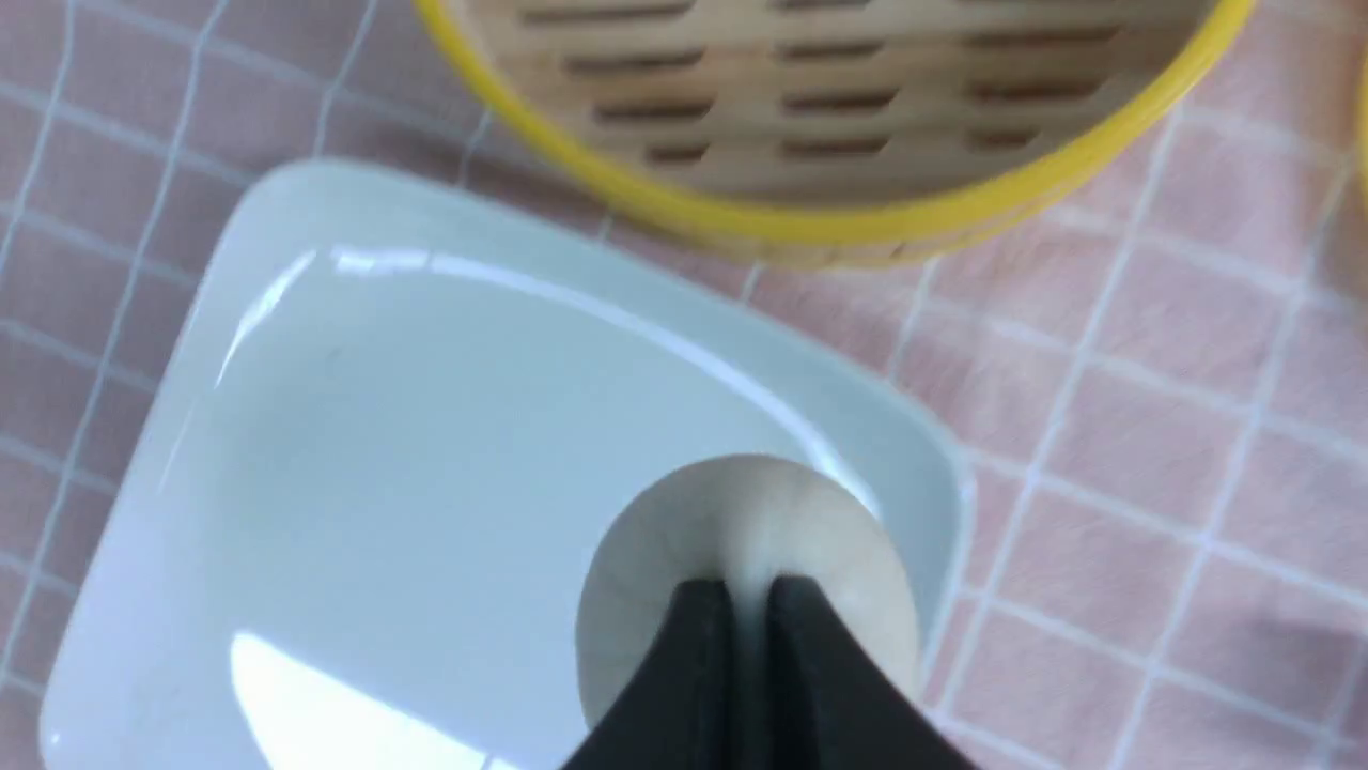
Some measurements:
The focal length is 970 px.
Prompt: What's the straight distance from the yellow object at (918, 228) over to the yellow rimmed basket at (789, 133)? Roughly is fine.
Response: Estimated: 66 mm.

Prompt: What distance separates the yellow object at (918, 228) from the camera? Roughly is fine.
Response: The yellow object at (918, 228) sits about 227 mm away.

